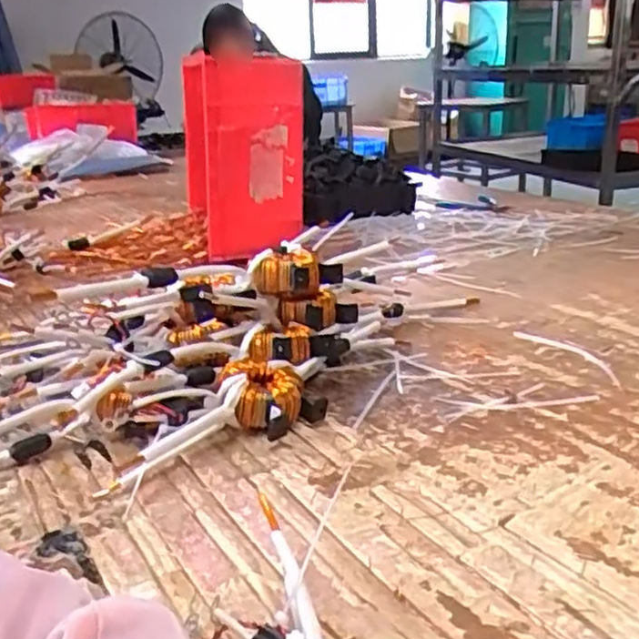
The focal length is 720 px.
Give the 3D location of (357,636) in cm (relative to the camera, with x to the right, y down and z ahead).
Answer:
(2.0, 17.0, 38.8)

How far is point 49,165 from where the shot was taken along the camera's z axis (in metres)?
1.761

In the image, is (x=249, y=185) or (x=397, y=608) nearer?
(x=397, y=608)

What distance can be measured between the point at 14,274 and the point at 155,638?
86.6cm

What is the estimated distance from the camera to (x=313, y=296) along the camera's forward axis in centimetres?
69.1

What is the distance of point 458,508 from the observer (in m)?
0.492

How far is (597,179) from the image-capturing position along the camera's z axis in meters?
2.411

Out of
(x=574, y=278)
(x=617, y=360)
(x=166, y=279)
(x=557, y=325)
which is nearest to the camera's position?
(x=166, y=279)

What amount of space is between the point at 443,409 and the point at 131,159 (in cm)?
164.5

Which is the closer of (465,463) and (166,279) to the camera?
(465,463)

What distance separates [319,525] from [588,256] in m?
0.692

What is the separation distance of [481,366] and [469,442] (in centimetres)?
14.4

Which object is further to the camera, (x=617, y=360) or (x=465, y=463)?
(x=617, y=360)

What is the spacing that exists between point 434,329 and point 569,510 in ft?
1.062

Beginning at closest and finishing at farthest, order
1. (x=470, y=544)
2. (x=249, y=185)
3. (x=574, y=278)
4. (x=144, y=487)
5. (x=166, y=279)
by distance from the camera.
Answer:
1. (x=470, y=544)
2. (x=144, y=487)
3. (x=166, y=279)
4. (x=574, y=278)
5. (x=249, y=185)

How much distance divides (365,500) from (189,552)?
0.408ft

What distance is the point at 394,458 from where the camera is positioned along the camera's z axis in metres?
0.549

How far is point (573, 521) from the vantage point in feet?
1.544

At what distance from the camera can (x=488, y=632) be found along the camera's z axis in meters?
0.387

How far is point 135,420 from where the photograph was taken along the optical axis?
1.798 ft

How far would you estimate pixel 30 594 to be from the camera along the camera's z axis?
31.1 centimetres

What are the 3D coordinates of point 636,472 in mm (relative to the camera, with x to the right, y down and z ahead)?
(227, 110, 516)

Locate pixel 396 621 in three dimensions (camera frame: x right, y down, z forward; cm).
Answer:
(4.2, 16.7, 39.9)
